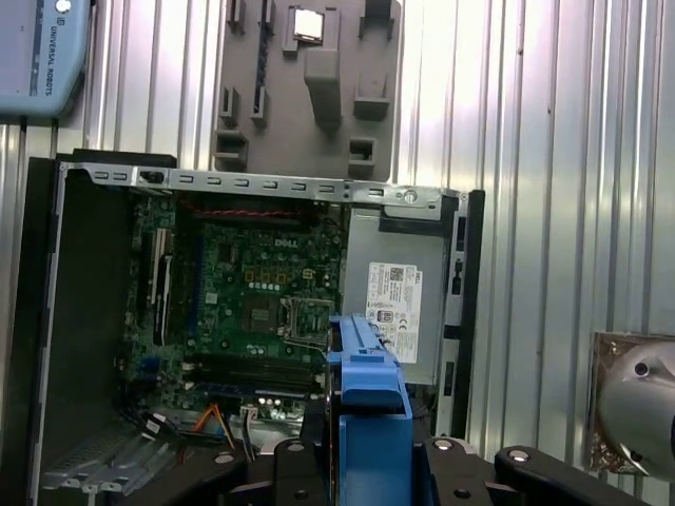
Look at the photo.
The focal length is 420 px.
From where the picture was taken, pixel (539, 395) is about 486 millimetres away.
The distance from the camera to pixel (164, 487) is 94 millimetres.
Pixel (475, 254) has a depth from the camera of 319 millimetres.
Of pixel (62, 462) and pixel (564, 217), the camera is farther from pixel (564, 217).
